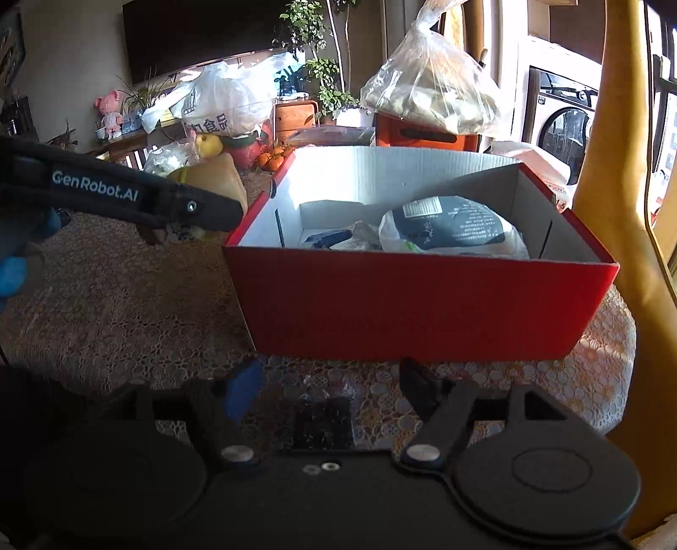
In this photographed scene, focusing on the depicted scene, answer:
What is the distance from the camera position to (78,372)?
24.0 centimetres

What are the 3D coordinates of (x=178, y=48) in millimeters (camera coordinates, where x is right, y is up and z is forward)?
(-969, 1522, 1383)

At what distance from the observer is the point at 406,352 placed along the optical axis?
23.1 cm

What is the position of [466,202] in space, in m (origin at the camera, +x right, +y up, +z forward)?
(0.116, 0.074, 0.248)

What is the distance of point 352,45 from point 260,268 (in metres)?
1.833

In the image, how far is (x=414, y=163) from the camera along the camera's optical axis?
1.095ft

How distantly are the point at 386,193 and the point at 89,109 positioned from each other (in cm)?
261.0

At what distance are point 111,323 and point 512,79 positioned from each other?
5.643ft

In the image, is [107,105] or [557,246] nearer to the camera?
[557,246]

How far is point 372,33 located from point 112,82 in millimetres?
1814

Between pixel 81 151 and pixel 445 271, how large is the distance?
9.440 feet

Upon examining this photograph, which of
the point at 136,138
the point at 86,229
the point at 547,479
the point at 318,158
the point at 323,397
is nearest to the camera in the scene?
the point at 547,479

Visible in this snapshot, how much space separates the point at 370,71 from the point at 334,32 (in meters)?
0.321

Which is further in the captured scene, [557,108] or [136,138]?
[136,138]

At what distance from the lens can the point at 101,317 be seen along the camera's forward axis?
0.995 ft

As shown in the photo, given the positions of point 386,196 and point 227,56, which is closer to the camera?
point 386,196

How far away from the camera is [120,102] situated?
5.272 feet

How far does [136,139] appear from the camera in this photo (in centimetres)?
166.4

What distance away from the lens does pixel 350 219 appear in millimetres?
388

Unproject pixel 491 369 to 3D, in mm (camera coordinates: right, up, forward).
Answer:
(131, -66, 230)

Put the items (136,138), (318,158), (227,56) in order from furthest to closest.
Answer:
1. (136,138)
2. (227,56)
3. (318,158)

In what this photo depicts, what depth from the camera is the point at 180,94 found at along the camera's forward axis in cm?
49.5

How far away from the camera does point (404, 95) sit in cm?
42.8
